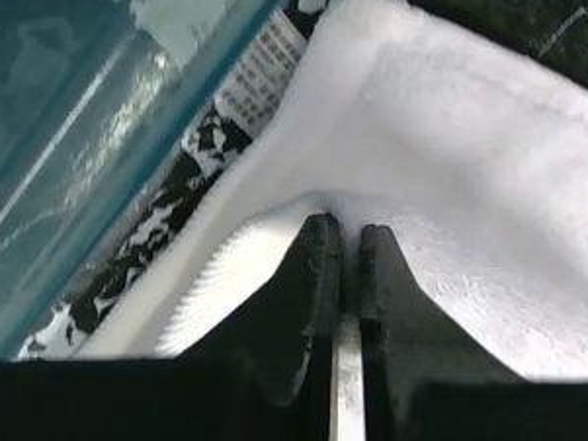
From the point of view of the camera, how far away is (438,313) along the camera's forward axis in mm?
97

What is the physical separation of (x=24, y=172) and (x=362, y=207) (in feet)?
0.281

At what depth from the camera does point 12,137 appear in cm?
17.9

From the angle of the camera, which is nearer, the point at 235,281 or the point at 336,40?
the point at 336,40

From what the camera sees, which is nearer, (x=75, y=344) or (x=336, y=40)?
(x=336, y=40)

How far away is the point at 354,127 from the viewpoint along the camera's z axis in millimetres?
192

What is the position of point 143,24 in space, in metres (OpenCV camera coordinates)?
(-0.033, -0.043, 0.168)

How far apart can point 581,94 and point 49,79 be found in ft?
0.437

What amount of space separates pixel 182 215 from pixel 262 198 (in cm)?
2.1

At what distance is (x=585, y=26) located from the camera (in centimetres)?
18.8

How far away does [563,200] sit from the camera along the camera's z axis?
0.216m

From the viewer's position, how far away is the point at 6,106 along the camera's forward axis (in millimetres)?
174

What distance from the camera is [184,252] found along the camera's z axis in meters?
0.203

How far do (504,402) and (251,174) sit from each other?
155mm

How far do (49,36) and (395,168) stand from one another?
92mm

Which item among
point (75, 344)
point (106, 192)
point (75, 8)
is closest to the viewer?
point (75, 8)

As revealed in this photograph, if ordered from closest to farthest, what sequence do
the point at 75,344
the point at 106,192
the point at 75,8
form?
the point at 75,8 < the point at 106,192 < the point at 75,344

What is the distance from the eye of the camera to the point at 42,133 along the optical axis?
0.179m

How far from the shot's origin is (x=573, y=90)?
0.640 feet

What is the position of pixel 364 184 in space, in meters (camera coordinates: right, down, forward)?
(0.019, -0.010, 0.205)

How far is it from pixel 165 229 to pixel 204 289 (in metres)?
0.019

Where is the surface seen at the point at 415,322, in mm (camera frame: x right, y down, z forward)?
(15, 13, 96)

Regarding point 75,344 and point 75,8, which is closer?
point 75,8
